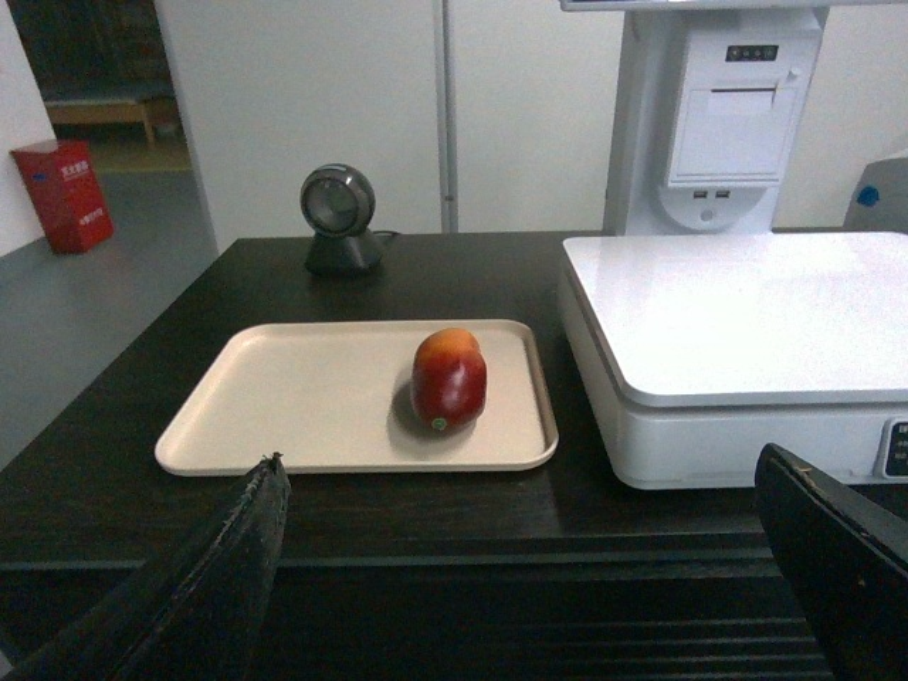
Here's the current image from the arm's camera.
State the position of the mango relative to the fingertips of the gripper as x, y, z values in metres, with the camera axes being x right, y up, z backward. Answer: (-0.023, 0.003, -0.327)
